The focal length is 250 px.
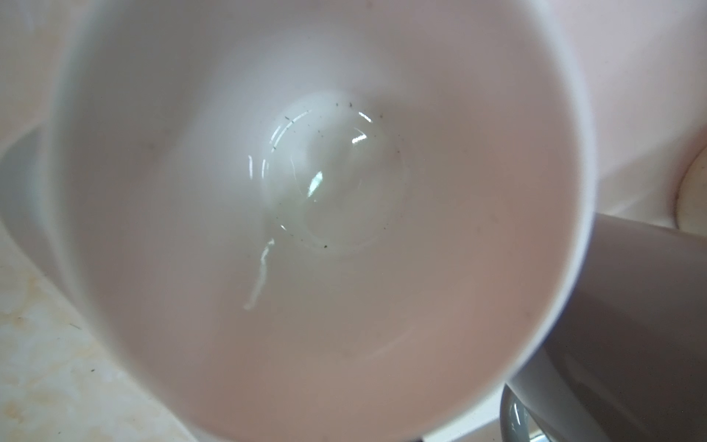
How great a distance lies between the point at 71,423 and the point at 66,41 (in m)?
0.201

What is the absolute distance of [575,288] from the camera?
0.075m

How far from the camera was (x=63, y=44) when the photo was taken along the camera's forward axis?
10.5 centimetres

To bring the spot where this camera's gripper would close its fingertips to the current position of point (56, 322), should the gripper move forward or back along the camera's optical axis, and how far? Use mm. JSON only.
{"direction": "forward", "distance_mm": 42}

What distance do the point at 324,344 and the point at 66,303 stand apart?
153mm

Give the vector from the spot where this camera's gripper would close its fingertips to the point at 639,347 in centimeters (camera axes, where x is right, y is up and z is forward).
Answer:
(6.9, 2.2, -3.6)

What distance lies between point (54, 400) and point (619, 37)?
35.4 centimetres

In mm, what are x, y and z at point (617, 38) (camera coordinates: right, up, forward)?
(127, 78, 116)

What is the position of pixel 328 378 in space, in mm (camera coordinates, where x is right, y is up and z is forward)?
(-6, -46, 75)

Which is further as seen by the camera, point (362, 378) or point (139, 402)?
point (139, 402)

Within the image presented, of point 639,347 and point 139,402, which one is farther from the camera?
point 139,402

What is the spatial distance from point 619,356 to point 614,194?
0.380 ft

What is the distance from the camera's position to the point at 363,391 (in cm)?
6.8

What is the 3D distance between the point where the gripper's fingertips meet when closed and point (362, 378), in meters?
0.025

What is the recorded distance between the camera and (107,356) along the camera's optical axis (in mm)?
142

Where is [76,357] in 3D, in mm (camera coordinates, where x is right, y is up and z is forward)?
(-156, -76, 141)

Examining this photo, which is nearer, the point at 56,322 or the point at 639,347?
the point at 639,347

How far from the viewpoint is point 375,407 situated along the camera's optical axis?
0.064 metres

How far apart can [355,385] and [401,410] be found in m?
0.015

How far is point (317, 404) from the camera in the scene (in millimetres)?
65

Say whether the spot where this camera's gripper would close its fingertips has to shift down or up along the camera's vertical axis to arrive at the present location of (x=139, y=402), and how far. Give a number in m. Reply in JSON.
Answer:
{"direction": "down", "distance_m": 0.055}

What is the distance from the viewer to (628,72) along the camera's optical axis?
0.120m

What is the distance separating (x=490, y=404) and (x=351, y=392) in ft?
0.491

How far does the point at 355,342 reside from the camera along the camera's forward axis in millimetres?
84

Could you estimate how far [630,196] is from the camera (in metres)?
0.134
